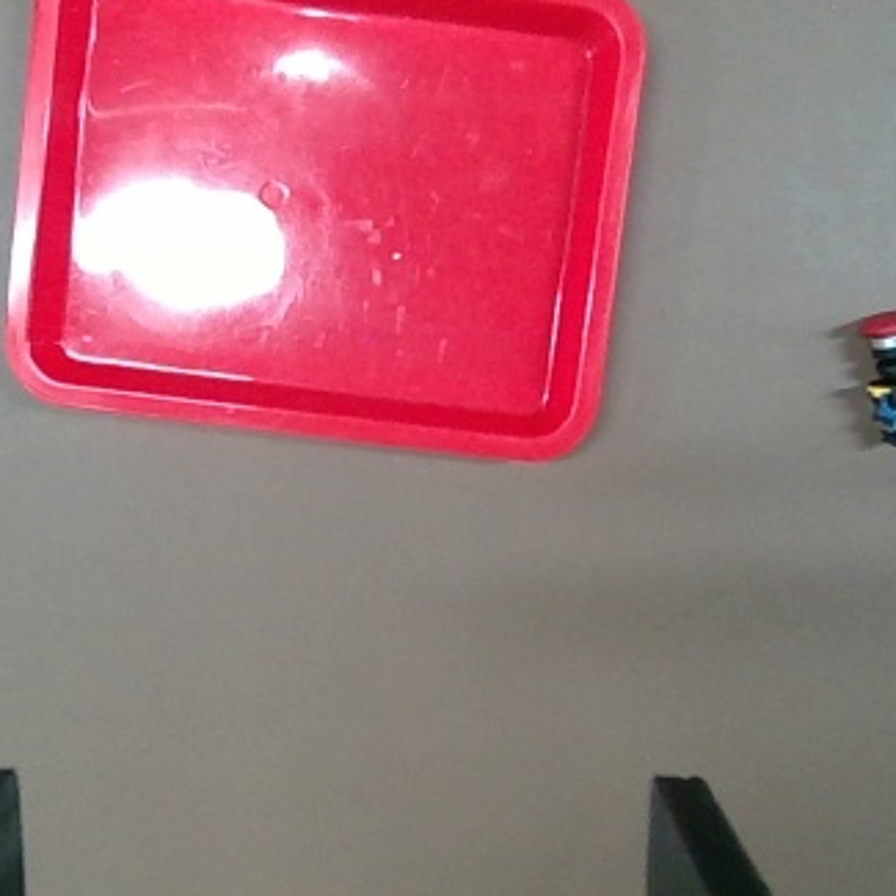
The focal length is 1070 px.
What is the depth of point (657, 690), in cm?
65.3
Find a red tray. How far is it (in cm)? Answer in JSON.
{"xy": [323, 177], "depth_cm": 61.3}
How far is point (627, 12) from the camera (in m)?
0.58
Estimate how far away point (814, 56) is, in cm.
61.7
